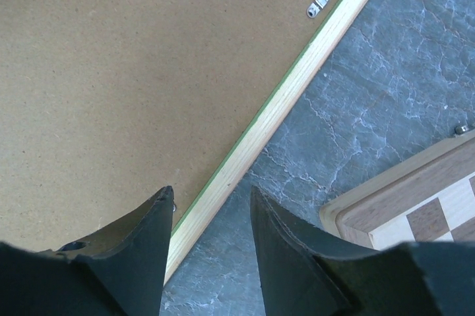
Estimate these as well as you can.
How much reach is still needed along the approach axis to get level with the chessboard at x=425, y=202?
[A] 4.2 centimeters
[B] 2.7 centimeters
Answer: B
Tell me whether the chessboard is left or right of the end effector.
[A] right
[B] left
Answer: A
